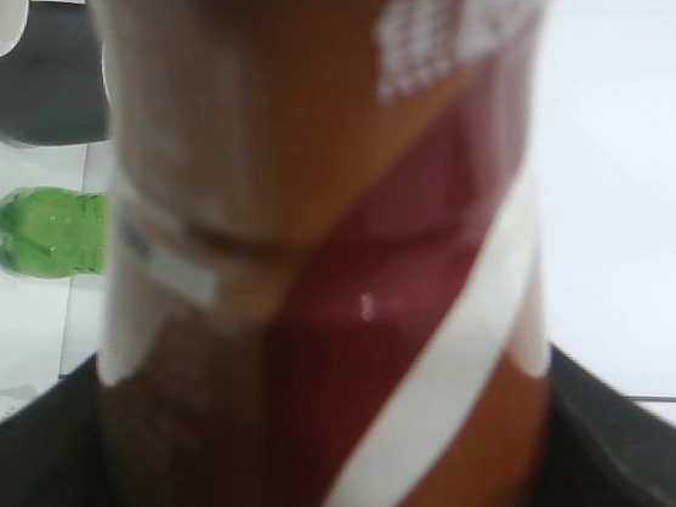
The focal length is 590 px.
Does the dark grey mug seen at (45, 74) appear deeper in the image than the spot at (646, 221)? no
